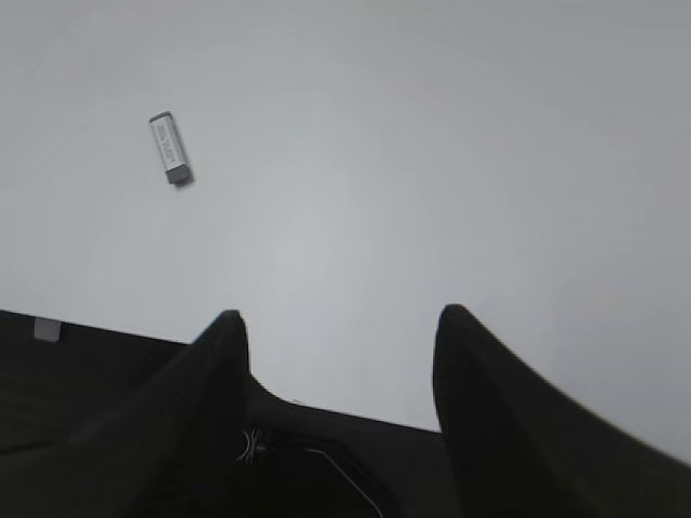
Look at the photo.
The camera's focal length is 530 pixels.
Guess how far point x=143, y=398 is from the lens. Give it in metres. 0.083 metres
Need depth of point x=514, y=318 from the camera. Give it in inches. 13.1 inches
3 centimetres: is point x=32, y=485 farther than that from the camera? yes
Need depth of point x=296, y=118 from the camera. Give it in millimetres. 391 millimetres
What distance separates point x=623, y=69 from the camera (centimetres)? 36.9 centimetres
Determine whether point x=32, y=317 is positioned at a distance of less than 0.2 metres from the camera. no
